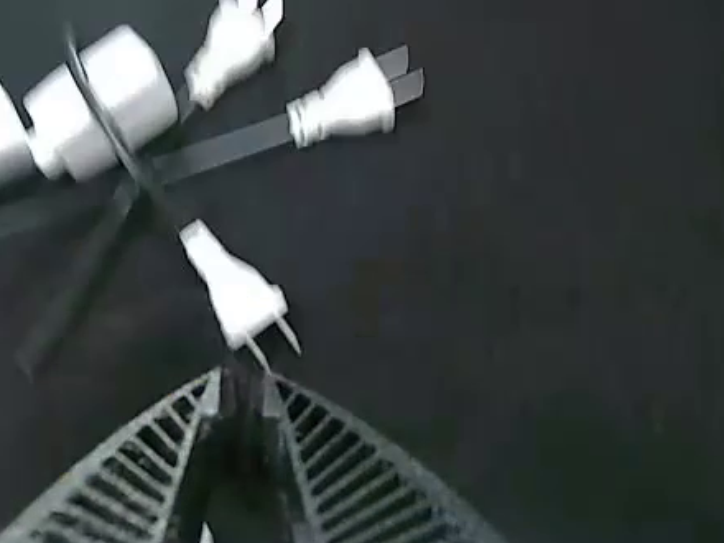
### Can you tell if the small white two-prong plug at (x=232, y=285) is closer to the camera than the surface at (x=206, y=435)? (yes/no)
No

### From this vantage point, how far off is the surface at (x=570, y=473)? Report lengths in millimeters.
245 millimeters

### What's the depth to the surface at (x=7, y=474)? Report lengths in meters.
0.233 meters

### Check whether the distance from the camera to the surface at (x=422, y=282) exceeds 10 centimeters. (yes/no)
Yes

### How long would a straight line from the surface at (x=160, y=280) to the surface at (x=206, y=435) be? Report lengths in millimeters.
156 millimeters

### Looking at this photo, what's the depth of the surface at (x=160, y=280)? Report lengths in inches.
10.3 inches

